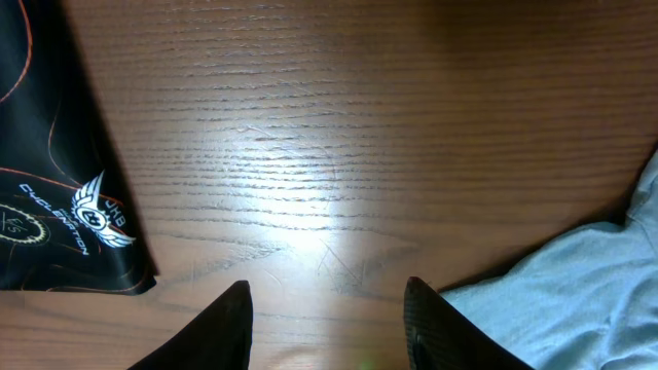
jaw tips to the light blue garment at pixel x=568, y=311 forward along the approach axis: 9.7 centimetres
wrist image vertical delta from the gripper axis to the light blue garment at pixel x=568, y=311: Down: 10.1 centimetres
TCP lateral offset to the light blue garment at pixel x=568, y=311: Right: 16.3 centimetres
